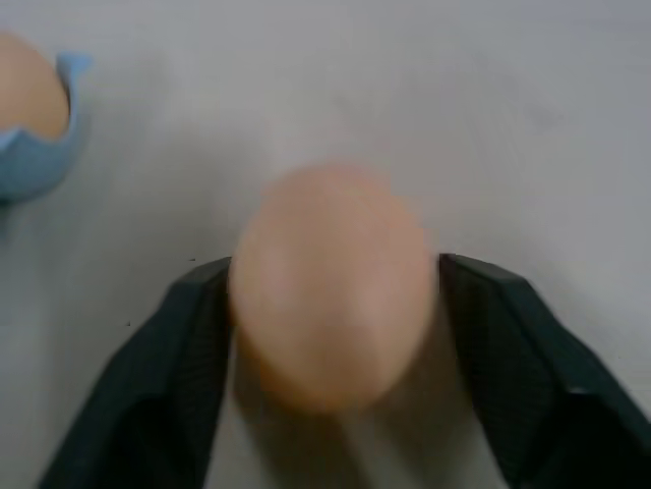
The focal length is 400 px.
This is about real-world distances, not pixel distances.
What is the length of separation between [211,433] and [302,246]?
37mm

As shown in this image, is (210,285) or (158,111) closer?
(210,285)

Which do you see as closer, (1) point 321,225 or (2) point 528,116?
(1) point 321,225

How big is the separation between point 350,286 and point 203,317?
26mm

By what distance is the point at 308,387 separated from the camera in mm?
72

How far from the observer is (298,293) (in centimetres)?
7.2

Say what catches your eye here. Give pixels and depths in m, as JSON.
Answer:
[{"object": "loose egg", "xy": [332, 285], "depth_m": 0.072}]

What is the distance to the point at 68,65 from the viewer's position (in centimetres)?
12.2

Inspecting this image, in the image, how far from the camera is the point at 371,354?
2.82 inches

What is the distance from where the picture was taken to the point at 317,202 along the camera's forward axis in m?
0.080

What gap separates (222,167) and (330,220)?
2.52 inches

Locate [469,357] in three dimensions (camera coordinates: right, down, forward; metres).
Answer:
(0.030, 0.023, 0.080)

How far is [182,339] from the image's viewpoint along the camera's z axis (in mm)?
63

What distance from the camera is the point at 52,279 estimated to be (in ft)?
0.358

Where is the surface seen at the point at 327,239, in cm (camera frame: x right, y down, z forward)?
(0.1, -0.1, 7.5)

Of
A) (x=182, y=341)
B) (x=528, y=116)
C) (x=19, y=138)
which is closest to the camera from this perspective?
(x=182, y=341)

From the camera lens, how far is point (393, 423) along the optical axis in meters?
0.085
